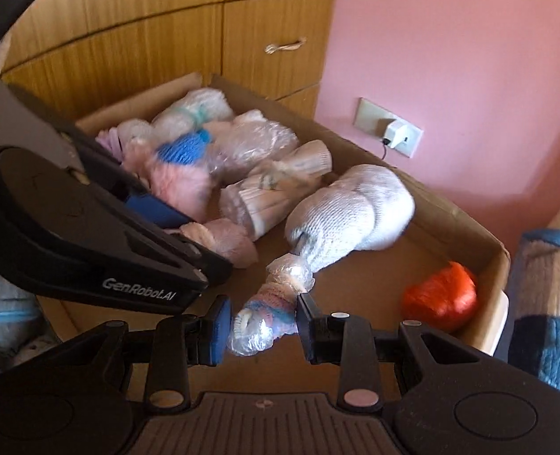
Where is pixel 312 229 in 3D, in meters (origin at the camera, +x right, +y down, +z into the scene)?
(0.018, 0.001, 0.181)

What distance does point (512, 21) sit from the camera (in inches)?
16.32

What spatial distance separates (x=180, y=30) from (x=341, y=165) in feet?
1.097

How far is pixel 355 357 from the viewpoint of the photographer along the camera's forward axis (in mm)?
73

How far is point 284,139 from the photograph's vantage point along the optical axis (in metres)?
0.248

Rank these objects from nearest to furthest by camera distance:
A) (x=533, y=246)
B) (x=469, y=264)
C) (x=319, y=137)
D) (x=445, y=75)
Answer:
(x=469, y=264), (x=319, y=137), (x=533, y=246), (x=445, y=75)

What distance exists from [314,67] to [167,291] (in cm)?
75.2

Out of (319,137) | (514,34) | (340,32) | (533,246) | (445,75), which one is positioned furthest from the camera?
(340,32)

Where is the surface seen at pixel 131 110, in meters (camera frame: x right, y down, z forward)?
(-0.133, -0.106, 0.265)

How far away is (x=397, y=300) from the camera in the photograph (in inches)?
8.15

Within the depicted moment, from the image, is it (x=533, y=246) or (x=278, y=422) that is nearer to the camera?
(x=278, y=422)

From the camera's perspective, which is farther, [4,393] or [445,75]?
[445,75]

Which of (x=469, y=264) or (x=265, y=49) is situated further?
(x=265, y=49)

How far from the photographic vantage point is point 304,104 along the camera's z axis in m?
0.794

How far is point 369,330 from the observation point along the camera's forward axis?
88mm

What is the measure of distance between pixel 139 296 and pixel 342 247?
119mm

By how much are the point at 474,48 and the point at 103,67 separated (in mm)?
650

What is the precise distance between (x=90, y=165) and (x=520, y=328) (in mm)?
569

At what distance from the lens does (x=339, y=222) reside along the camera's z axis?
0.183 meters

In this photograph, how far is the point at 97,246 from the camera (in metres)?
0.069

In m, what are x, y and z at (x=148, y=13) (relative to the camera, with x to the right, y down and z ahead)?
(-0.167, -0.278, 0.340)

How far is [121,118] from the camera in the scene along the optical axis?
25.9 centimetres

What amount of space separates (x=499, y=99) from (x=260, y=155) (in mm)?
583
